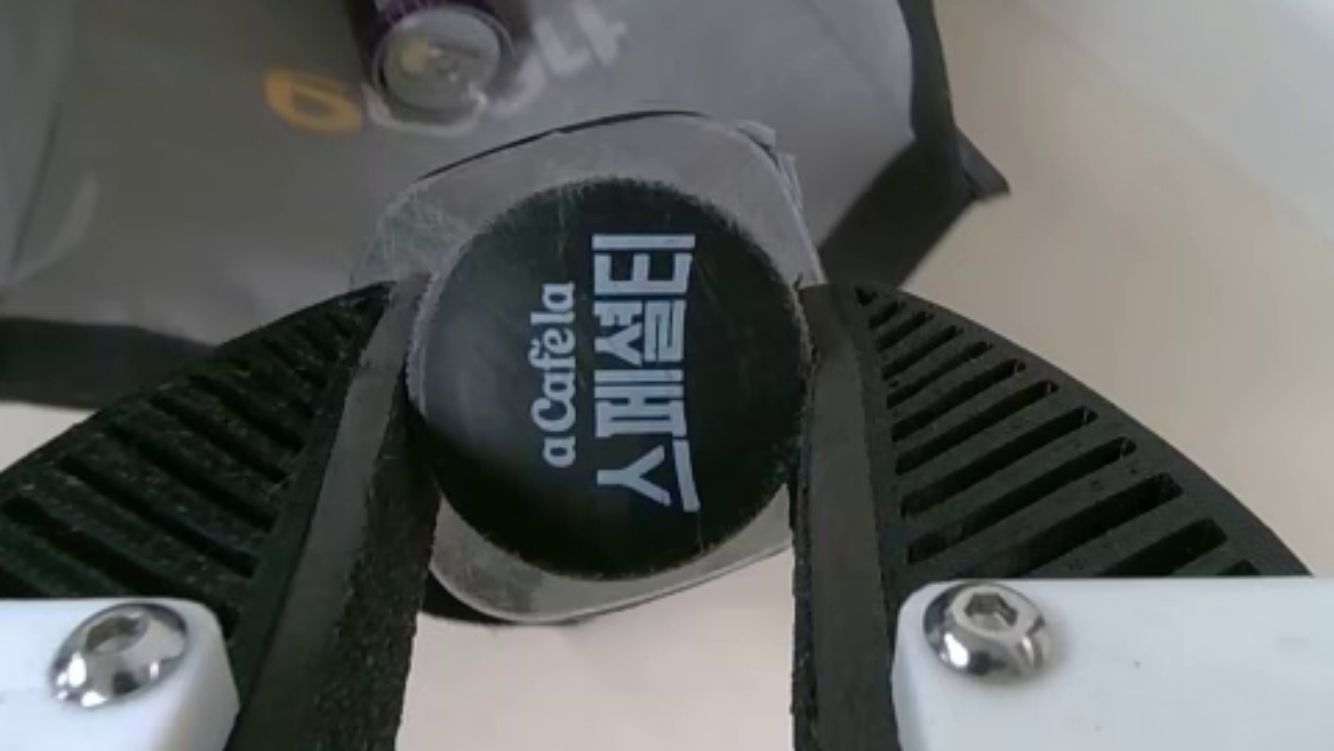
The segment joining the black cap at <612, 340> and the can at <432, 40> has a length of 34 centimeters.
From the image, the width of the black cap at <612, 340> is estimated at 3 centimeters.
Relative to the camera, the can at <432, 40> sits at a depth of 42 centimeters.
